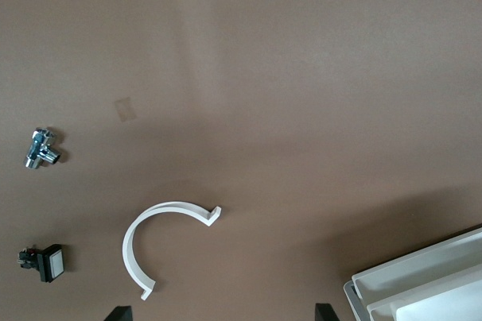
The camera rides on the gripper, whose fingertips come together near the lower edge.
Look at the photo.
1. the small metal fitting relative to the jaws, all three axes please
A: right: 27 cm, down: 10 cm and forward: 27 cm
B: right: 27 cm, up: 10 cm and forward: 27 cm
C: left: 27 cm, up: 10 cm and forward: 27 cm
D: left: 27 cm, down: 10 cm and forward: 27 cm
C
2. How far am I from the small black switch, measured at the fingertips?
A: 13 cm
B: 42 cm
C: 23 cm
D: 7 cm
B
